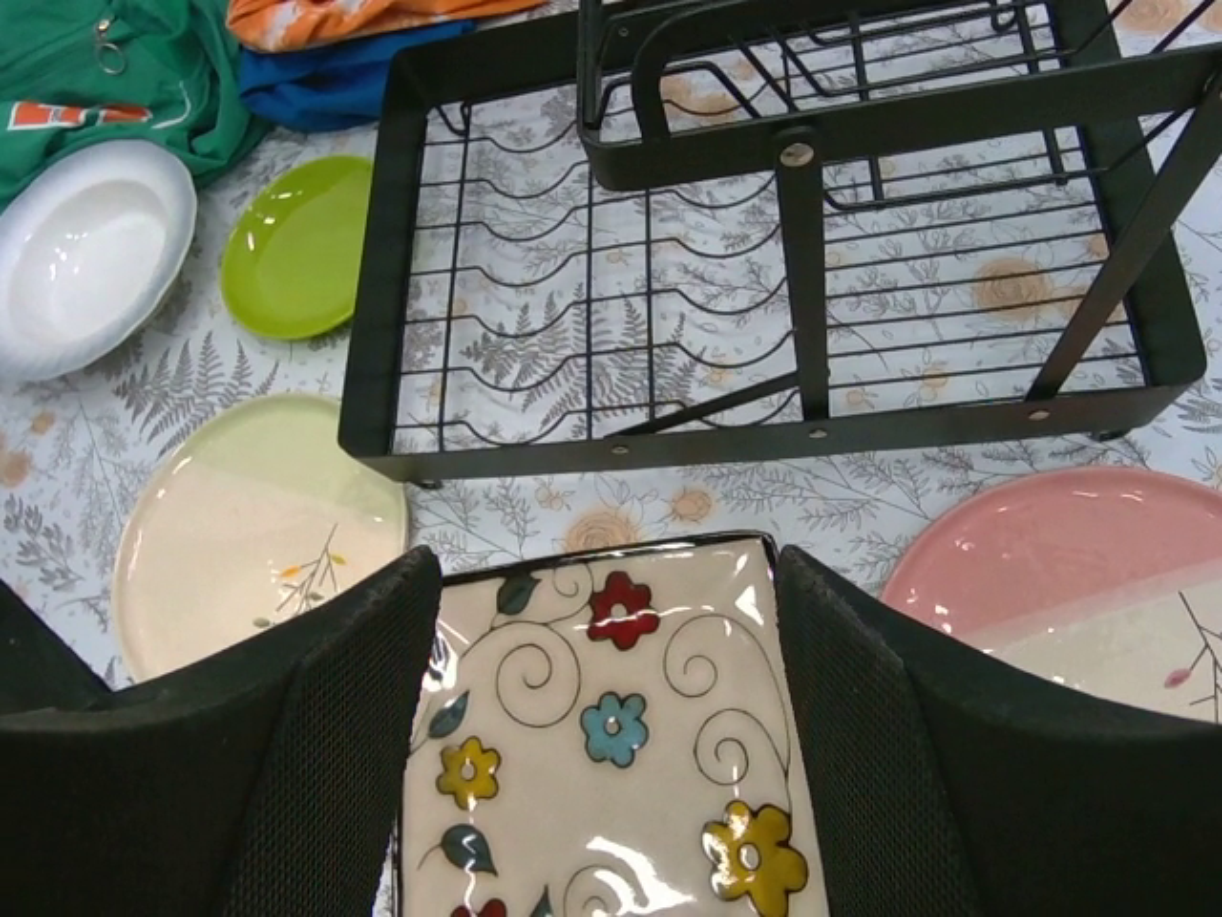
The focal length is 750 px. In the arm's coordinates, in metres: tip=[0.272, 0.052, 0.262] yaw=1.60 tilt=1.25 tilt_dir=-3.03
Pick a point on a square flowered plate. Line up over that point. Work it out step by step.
Square flowered plate: at (604, 765)
Going straight down, the gripper lands at: (732, 679)
Gap right in the picture: about -0.066 m
Gap up in the picture: about -0.039 m
Picture right, in the arm's axes = (cos(yaw), sin(yaw)) = (cos(1.60), sin(1.60)) = (-0.029, 1.000)
Picture up, in the arm's axes = (-sin(yaw), cos(yaw)) = (-1.000, -0.029)
Move = gap right * picture right + gap up * picture up = -0.066 * (-0.029, 1.000) + (-0.039) * (-1.000, -0.029) = (0.041, -0.065) m
Goal = tip + move = (0.272, 0.052) + (0.041, -0.065) = (0.313, -0.013) m
Distance to move = sqrt(0.041^2 + (-0.065)^2) = 0.077 m
Lined up already (within 0.02 m)? 0.077 >= 0.02, so no
